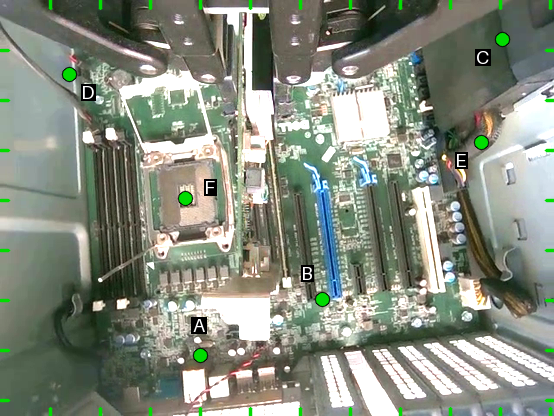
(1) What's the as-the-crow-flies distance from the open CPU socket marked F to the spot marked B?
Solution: 14.6 cm
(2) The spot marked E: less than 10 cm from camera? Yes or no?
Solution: no
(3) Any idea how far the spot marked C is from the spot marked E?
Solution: 6.5 cm
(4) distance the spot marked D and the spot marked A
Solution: 27.3 cm
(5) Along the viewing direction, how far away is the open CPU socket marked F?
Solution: 29.8 cm
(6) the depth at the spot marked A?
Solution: 28.5 cm
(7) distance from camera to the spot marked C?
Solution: 18.7 cm
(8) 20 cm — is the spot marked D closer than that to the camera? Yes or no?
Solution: no
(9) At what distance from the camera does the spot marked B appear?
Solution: 28.6 cm
